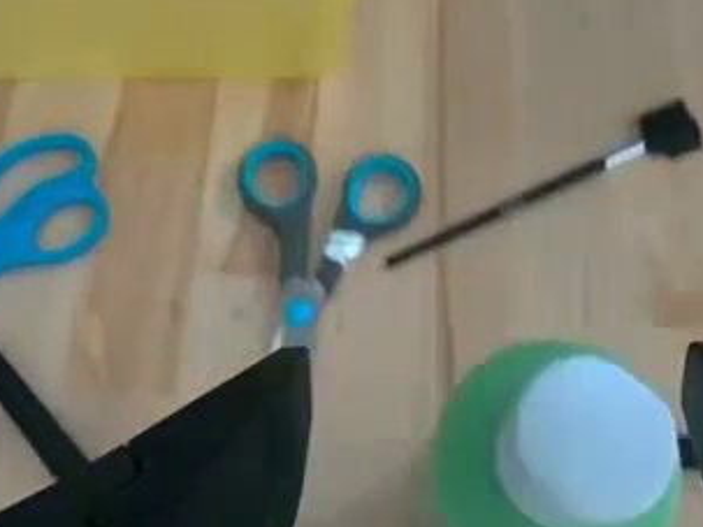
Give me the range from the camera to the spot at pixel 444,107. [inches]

13.1 in or so.

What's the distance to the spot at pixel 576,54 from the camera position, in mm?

About 343 mm.

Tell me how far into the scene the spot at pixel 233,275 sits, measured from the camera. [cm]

30.6 cm or so.

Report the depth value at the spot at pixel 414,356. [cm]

Estimated at 29.0 cm.

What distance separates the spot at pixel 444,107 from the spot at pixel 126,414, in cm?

I'd say 18.1 cm.

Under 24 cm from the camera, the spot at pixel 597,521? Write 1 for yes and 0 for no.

1

